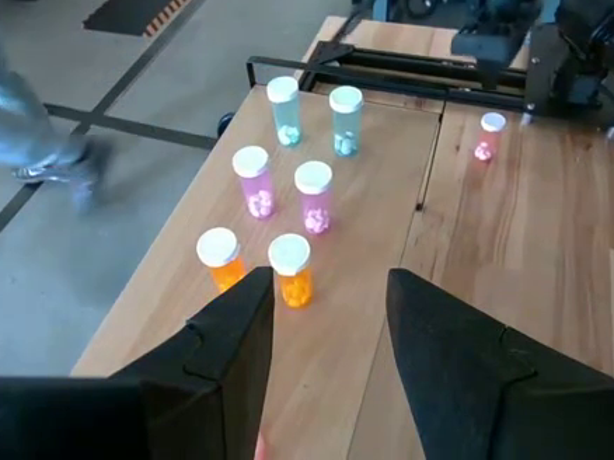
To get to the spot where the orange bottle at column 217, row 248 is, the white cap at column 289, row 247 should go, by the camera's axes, 0.05 m left, 0.00 m down and 0.01 m forward.
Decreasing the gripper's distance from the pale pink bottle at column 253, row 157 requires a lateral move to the left.
